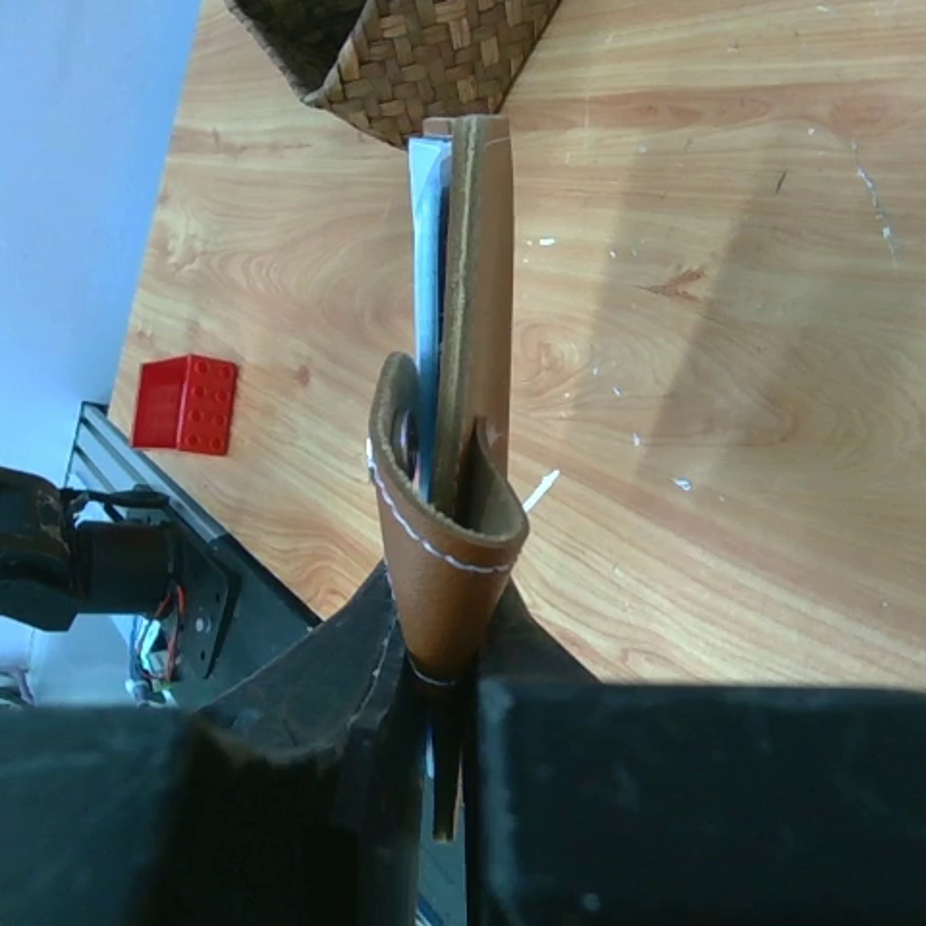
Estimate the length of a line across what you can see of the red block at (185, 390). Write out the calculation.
Real span ≈ 6.2 cm
Opposite edges: (180, 450), (189, 356)
Apparent span = √((189 - 180)² + (450 - 356)²) = 94 px
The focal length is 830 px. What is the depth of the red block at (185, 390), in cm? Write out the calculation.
Distance from the camera = focal length × real span / apparent span = 830 × 6.2 / 94 = 54.7 cm
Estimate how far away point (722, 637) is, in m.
0.262
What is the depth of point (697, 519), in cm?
27.4
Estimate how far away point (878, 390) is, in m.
0.234
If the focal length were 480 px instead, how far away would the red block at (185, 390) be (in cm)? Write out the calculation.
Distance from the camera = focal length × real span / apparent span = 480 × 6.2 / 94 = 31.7 cm
